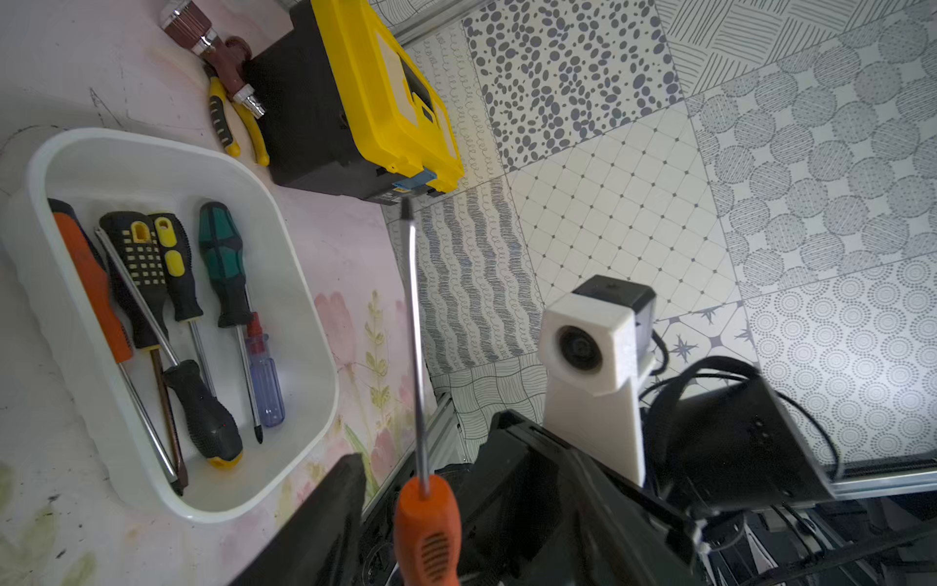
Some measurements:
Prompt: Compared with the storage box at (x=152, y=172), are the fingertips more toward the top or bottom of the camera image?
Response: bottom

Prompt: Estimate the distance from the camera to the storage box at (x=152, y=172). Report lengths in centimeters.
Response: 25.0 cm

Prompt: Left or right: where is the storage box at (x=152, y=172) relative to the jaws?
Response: left

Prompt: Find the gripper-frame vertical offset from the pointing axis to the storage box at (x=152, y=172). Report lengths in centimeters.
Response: up 4.7 cm

